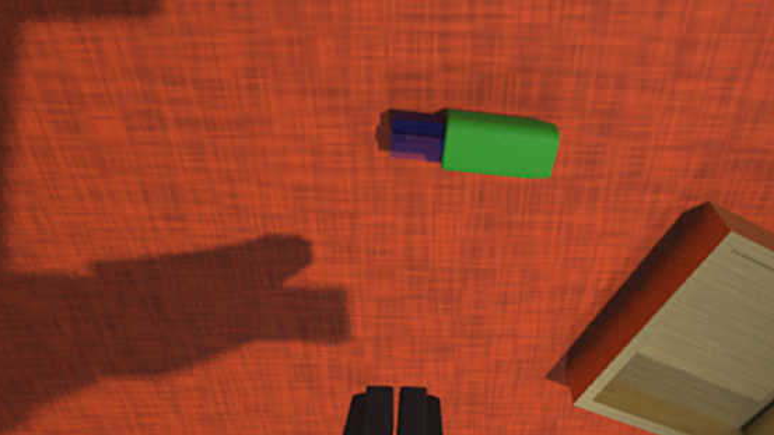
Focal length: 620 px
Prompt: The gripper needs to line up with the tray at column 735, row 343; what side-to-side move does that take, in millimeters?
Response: right by 119 mm

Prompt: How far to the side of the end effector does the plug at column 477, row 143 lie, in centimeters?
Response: right by 1.9 cm

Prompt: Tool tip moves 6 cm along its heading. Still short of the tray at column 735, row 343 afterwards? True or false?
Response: true

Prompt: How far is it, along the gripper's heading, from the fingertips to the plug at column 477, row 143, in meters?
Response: 0.075 m

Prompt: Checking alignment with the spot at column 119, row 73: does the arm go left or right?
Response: left

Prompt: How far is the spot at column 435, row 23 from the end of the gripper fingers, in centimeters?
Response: 10.2 cm

